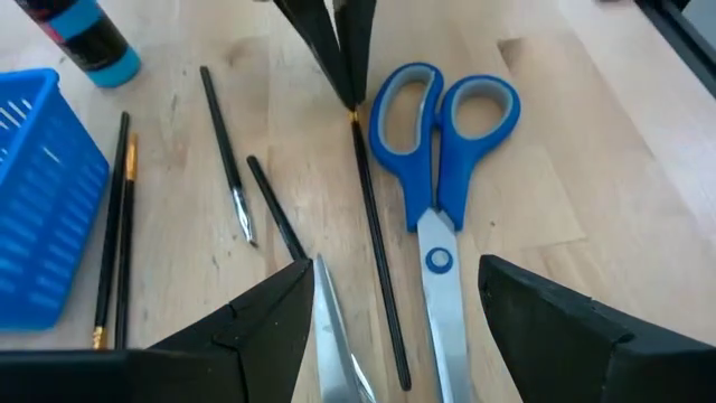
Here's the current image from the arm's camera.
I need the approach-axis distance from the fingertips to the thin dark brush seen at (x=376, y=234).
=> Approx. 0.054 m
